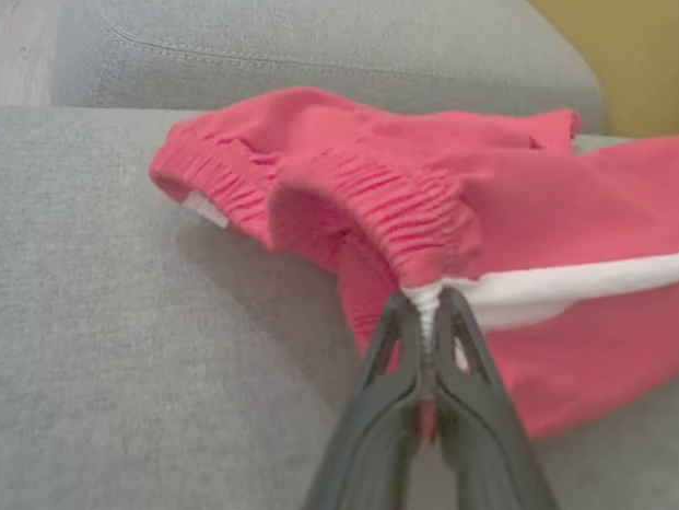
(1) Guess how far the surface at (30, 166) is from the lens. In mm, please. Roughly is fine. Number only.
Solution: 249
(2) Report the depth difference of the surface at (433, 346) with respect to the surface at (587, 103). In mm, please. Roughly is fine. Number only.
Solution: -489
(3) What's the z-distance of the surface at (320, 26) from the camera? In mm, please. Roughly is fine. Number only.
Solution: 480
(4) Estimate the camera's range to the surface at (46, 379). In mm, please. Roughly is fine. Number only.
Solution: 172
